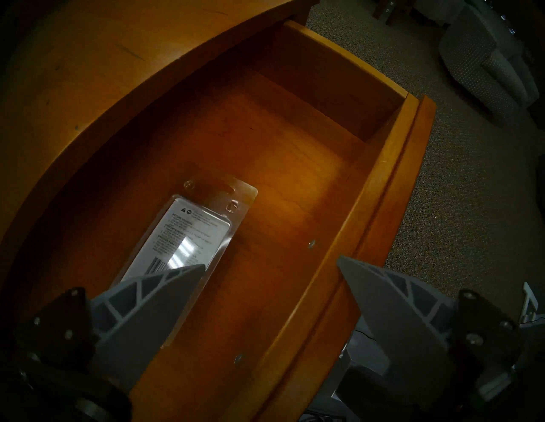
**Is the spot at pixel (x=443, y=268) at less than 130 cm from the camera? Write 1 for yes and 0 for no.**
1

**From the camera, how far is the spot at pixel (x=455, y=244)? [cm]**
84.7 cm

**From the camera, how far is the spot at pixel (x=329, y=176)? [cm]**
22.3 cm

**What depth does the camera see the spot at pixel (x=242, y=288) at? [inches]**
6.9 in

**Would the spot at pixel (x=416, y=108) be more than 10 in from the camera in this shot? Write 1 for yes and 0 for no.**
0

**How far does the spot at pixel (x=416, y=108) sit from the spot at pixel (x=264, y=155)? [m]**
0.154 m

